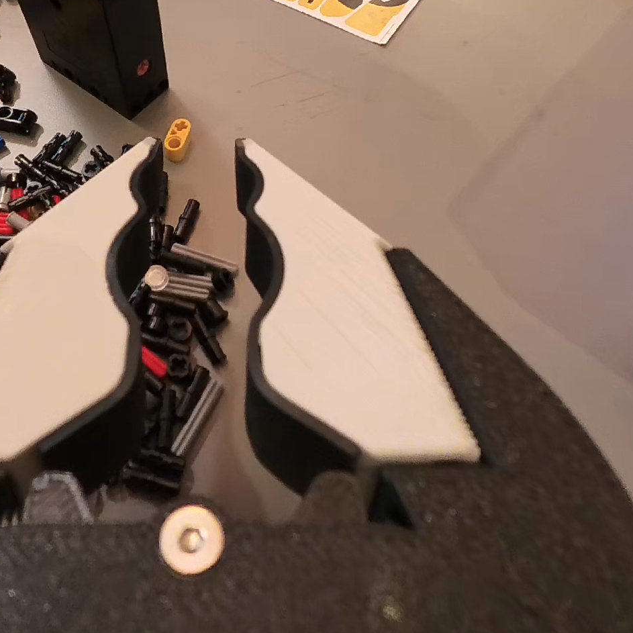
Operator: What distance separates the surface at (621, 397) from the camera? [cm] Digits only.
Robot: 18.9
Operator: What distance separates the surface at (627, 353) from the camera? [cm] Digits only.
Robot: 19.4
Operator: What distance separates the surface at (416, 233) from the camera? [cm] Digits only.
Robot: 19.8
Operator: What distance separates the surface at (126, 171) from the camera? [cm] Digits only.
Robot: 10.7
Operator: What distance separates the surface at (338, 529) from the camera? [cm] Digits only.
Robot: 6.0
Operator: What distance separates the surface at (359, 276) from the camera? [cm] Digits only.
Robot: 9.4
